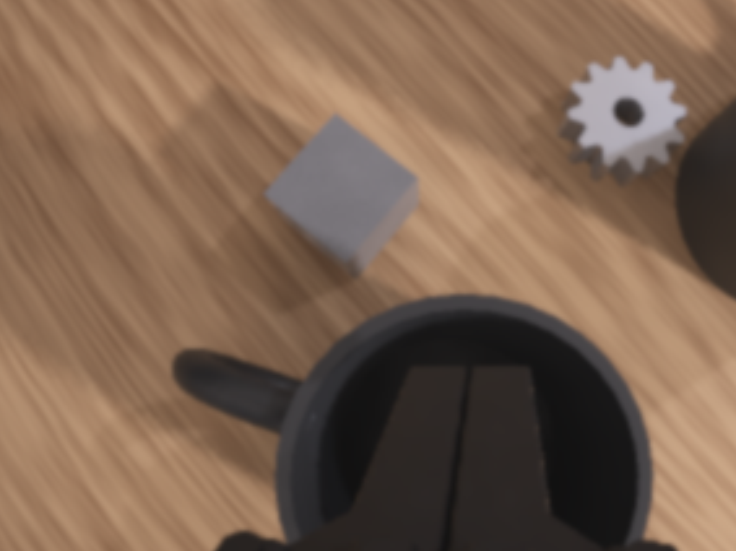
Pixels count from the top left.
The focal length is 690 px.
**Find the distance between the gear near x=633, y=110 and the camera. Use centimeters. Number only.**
21.2

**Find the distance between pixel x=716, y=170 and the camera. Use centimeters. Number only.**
18.2

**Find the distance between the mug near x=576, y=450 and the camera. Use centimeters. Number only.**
17.4

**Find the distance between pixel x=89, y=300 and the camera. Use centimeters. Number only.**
22.7

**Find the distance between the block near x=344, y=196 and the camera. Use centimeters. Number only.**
19.3

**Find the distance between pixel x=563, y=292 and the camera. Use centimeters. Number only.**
21.5

